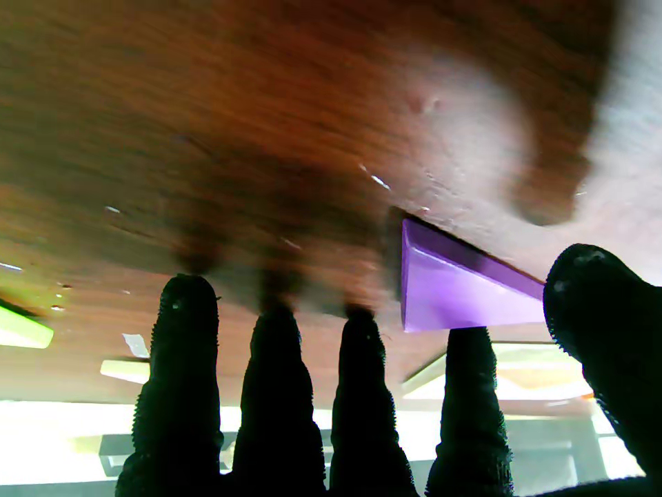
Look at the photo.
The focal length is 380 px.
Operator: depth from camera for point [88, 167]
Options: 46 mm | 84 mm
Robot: 84 mm
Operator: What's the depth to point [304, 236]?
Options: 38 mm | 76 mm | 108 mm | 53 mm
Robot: 108 mm
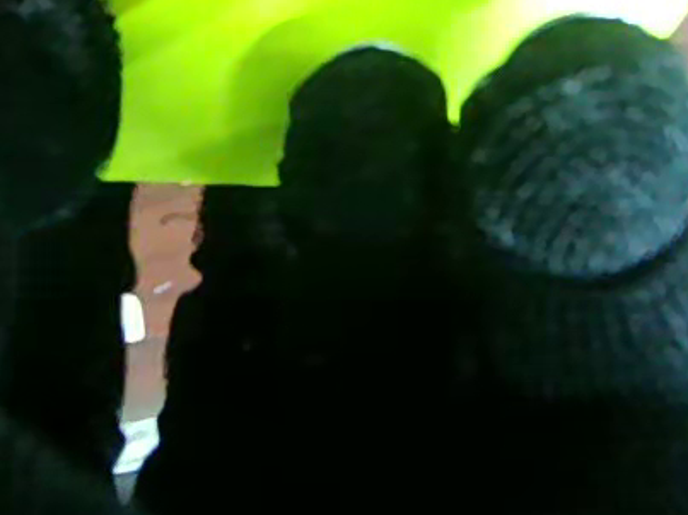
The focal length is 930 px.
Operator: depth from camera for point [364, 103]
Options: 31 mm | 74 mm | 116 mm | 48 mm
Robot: 116 mm
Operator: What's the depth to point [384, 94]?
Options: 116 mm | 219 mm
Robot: 116 mm
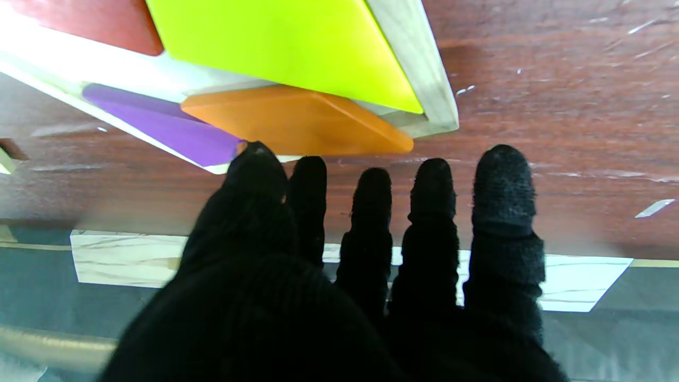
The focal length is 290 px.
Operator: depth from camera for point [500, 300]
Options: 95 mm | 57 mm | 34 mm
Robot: 95 mm
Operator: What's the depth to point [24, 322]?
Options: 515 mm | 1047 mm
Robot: 515 mm
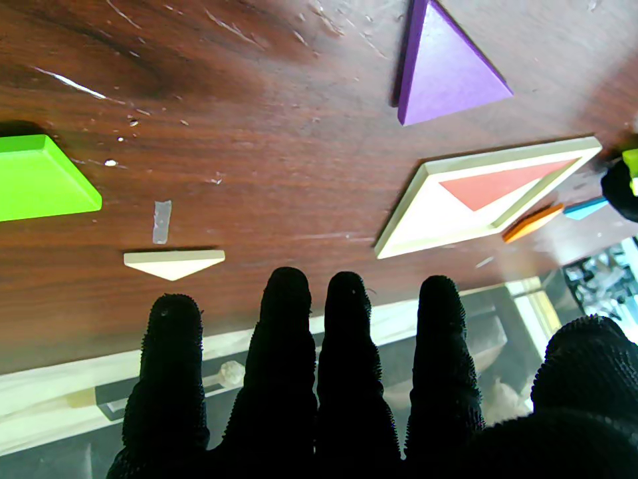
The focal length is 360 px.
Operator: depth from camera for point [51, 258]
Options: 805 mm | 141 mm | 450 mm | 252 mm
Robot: 252 mm
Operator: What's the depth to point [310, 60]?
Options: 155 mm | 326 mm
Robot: 155 mm
